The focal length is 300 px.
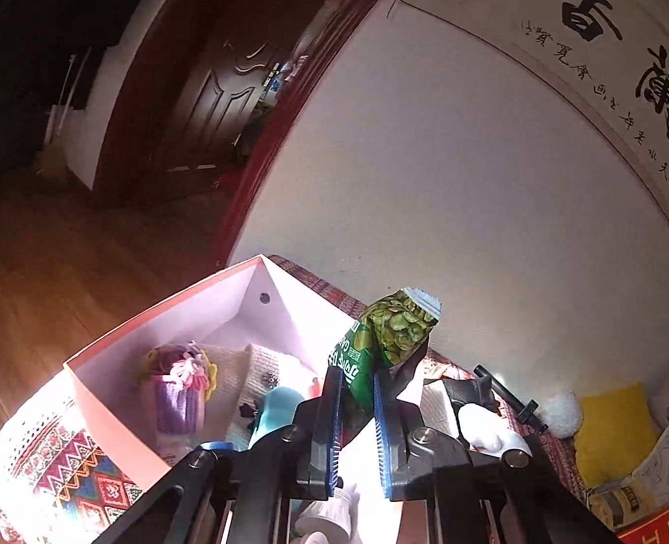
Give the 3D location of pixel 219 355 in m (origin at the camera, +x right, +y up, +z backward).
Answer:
(-0.150, -0.104, -0.359)

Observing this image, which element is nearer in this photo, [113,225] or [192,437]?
[192,437]

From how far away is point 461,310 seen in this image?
0.839 meters

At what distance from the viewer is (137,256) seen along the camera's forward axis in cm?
110.8

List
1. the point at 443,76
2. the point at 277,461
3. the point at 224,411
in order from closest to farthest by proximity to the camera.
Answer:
the point at 277,461 → the point at 224,411 → the point at 443,76

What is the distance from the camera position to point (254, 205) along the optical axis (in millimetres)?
910

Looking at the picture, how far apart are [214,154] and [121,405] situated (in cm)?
190.0

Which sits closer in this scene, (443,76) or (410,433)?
(410,433)

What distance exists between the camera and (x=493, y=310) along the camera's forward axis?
2.657 feet

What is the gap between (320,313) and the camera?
0.451m

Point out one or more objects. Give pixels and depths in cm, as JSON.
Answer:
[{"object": "pink box", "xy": [168, 319], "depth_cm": 30.0}]

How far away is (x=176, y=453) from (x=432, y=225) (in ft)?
2.530

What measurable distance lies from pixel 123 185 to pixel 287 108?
104.3cm

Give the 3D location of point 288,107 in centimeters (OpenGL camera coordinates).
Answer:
(-13.9, 47.5, -77.3)

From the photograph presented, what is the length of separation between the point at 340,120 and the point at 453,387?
0.737 metres

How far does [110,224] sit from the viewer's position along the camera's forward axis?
45.28 inches

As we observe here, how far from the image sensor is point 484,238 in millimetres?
770

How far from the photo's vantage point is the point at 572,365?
0.757 meters
